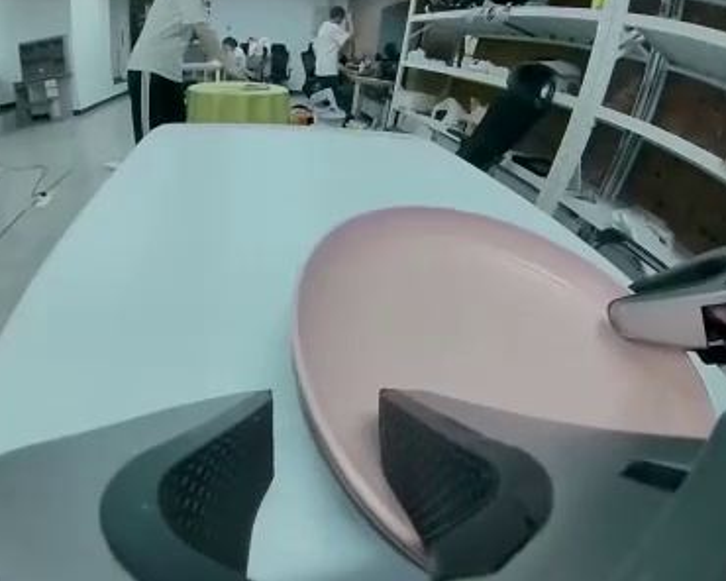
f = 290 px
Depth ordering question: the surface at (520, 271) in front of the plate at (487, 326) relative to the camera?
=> No
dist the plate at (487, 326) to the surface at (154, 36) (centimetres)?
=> 178.1 cm
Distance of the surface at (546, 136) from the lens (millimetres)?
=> 1805 mm
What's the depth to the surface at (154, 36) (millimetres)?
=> 896 mm
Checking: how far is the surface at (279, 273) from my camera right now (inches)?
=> 8.9 in
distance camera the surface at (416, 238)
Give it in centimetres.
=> 26.4 cm
